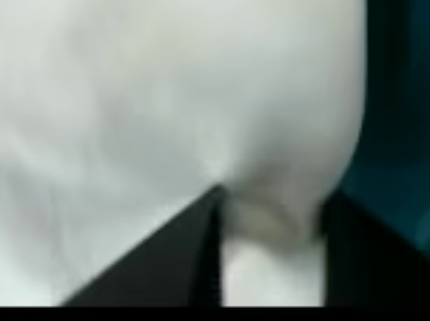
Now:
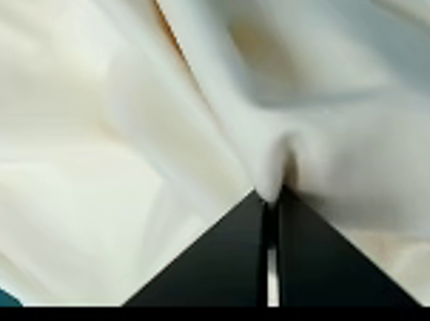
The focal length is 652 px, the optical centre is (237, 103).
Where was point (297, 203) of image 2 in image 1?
on the gripper
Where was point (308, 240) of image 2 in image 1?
on the gripper
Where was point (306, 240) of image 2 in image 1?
on the gripper
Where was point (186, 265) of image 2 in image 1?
on the gripper
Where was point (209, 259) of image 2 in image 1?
on the gripper
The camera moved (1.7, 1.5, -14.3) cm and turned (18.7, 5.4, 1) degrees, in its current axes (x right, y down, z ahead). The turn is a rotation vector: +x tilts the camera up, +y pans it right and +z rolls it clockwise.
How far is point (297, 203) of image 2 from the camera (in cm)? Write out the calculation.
Same point in image 1: it moves with the camera, so can't triangulate
Depth: about 15.3 cm
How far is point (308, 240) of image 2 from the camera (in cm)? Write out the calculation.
Same point in image 1: it moves with the camera, so can't triangulate
Depth: about 13.2 cm
